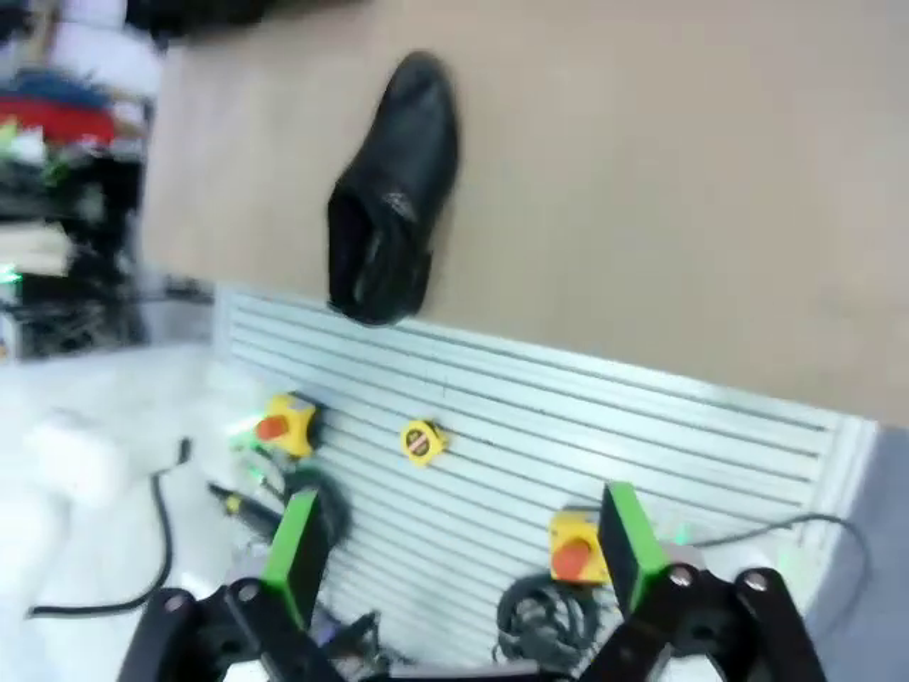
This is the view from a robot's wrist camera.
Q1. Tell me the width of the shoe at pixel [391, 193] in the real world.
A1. 104 millimeters

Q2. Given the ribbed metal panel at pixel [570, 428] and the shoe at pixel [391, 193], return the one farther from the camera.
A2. the ribbed metal panel

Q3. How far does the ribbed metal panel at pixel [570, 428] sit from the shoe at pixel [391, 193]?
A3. 346 millimeters

